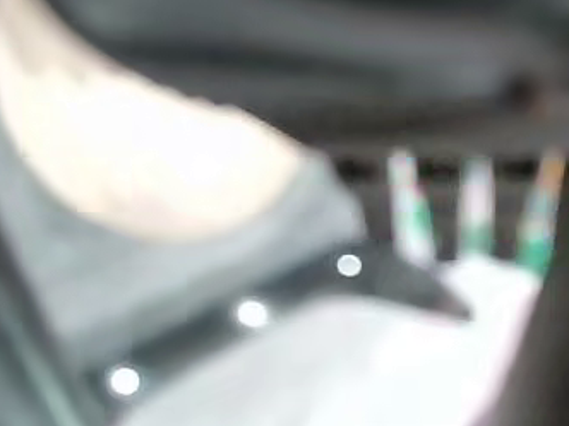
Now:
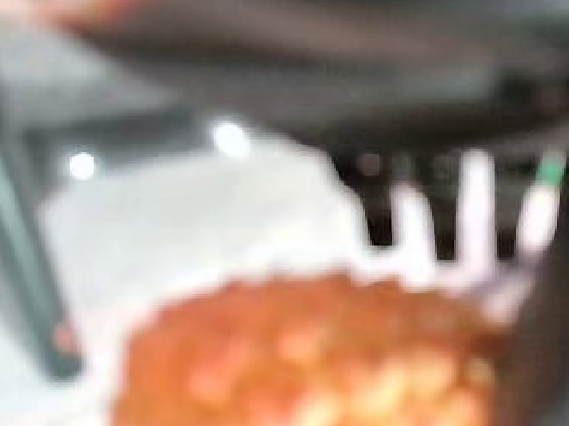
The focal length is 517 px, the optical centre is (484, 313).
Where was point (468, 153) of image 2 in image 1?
on the gripper
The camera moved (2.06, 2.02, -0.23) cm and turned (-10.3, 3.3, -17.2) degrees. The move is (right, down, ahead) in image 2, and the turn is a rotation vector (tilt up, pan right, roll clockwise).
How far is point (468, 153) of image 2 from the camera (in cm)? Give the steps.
In image 1: it moves with the camera, so can't triangulate
Depth ~ 7.5 cm
